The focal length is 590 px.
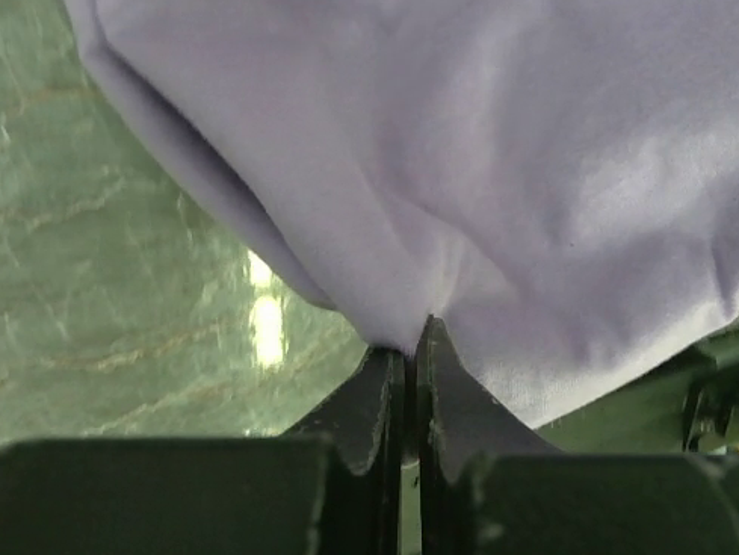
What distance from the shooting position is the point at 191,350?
0.235m

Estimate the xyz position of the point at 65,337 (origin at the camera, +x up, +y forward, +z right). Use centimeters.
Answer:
(-2.1, 21.3, -10.4)

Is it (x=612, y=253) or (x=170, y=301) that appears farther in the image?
(x=170, y=301)

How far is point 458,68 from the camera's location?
0.194 metres

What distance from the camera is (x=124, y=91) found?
177 millimetres

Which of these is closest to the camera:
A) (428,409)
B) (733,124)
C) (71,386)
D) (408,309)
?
(428,409)

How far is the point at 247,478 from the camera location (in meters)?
0.033

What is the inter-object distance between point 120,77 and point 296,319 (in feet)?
0.375

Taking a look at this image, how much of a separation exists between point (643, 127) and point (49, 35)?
0.596 ft

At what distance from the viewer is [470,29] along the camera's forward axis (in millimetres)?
197

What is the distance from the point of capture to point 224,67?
6.75 inches

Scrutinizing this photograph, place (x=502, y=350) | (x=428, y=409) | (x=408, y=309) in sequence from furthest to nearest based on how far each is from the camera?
(x=502, y=350)
(x=408, y=309)
(x=428, y=409)

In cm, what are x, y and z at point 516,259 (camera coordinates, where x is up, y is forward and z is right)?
(0.5, 17.3, 4.3)

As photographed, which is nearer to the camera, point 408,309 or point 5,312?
point 408,309

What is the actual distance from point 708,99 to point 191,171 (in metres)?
0.162

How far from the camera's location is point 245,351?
245 millimetres

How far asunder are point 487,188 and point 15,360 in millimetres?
167

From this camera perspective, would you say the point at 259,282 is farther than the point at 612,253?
Yes

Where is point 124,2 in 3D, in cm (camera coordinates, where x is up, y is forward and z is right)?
(7.9, 17.2, -7.0)

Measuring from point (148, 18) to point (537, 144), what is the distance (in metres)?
0.121

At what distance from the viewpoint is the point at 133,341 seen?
22.4 centimetres

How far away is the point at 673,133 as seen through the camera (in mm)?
179

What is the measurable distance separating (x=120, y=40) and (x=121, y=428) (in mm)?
141
